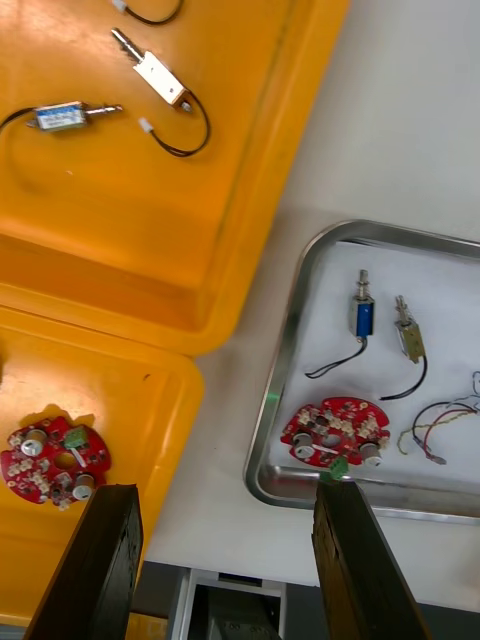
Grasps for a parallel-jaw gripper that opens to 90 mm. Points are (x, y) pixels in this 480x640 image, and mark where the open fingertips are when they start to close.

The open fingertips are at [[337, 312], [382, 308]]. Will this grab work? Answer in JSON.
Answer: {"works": true}

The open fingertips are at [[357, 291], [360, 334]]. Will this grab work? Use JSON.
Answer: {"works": false, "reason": "too_narrow"}

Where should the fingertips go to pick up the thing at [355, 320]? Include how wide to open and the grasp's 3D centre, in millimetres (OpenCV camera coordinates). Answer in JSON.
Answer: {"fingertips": [[336, 314], [382, 312]], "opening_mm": 37, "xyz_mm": [100, 2, 306]}

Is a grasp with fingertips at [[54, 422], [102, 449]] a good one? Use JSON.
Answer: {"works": false, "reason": "slips"}

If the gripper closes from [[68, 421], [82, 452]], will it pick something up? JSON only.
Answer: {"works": true}

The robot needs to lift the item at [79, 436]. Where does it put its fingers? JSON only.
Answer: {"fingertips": [[68, 422], [83, 451]]}

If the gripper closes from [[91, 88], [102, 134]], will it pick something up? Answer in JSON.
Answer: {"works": true}

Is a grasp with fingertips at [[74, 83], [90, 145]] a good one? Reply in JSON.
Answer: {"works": true}

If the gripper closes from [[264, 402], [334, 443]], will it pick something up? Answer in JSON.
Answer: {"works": false, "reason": "blocked"}

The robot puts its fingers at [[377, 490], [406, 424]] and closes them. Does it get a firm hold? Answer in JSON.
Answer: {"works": false, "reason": "misses"}

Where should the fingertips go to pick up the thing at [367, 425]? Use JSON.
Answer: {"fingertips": [[357, 460], [381, 387]]}

